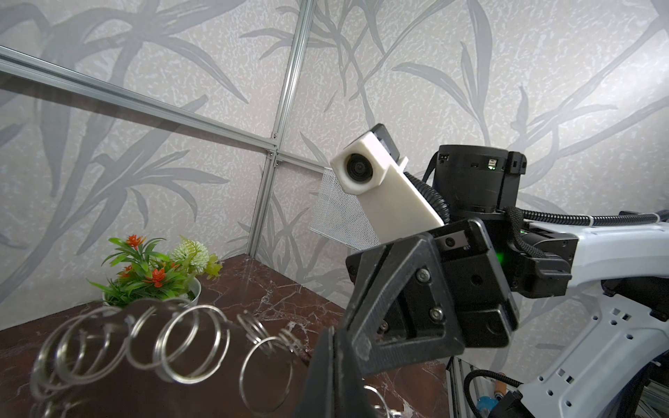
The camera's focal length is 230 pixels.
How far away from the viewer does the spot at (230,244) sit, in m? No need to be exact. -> 0.82 m
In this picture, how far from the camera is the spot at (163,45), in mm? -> 477 mm
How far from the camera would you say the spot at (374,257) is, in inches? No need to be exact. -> 6 in
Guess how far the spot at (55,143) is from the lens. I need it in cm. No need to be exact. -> 39 cm
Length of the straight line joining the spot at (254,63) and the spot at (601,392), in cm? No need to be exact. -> 91 cm
